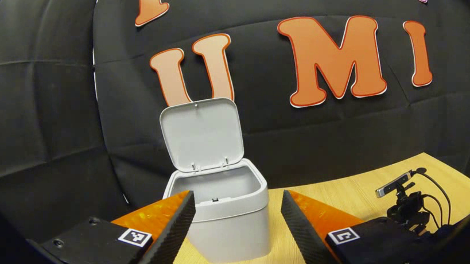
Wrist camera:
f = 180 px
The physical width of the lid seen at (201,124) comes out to 21 cm.
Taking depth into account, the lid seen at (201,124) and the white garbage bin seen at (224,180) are 20 cm apart.
